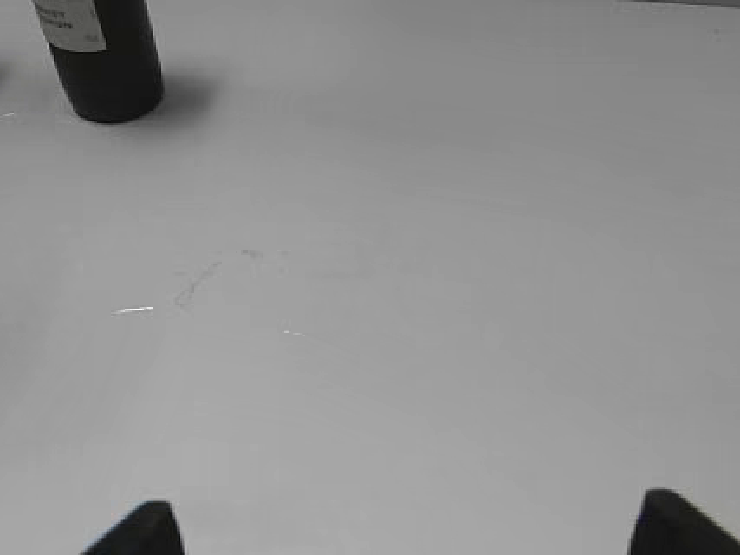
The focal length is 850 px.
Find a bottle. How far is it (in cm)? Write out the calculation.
Location: (101, 42)
Edge pixels: (57, 66), (153, 43)
Size in pixels = √((153 − 57)² + (66 − 43)²) = 99 px
Real size ≈ 5.6 cm
Distance from the camera = focal length × real size ÷ size in pixels = 850 × 5.6 ÷ 99 = 48.1 cm
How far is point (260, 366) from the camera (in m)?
0.404
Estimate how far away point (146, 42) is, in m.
0.502
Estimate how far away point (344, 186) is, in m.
0.487
